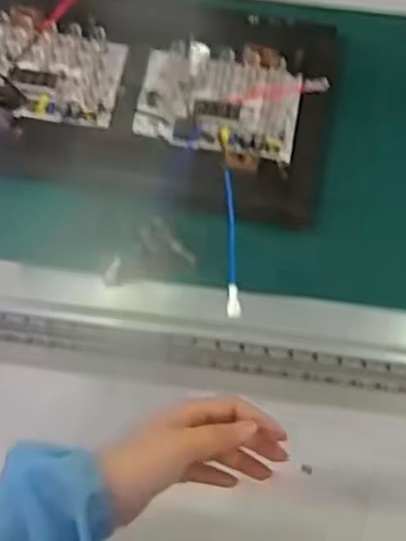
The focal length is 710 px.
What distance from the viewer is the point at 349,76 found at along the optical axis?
960 millimetres

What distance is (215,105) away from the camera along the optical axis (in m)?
0.612

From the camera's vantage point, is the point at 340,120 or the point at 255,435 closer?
the point at 255,435

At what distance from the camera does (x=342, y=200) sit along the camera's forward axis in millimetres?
1006

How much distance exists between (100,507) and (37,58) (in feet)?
1.304

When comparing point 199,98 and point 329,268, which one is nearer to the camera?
point 199,98

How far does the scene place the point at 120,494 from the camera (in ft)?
1.389

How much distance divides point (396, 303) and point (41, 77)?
59.0 cm

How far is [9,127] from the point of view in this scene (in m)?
0.607

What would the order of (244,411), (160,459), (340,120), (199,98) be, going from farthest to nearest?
1. (340,120)
2. (199,98)
3. (244,411)
4. (160,459)

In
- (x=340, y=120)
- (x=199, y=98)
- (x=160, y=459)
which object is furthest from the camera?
(x=340, y=120)

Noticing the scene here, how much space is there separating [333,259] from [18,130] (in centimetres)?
54.9

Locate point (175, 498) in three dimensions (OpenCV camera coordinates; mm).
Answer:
(-22, 183, 558)

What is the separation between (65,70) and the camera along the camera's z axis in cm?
62.5

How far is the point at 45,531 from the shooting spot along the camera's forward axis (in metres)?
0.391

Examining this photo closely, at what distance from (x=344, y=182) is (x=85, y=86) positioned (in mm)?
479

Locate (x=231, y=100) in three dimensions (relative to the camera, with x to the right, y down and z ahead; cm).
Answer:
(2.3, -14.4, 61.7)

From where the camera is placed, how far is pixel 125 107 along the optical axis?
622 mm

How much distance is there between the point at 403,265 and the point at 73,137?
53.6 cm

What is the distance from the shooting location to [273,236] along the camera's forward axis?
1.046 meters

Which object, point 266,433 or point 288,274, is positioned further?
point 288,274

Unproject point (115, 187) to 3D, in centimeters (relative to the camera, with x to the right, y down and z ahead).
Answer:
(-7.8, -7.3, 62.6)

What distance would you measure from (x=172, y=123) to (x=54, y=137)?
103 millimetres
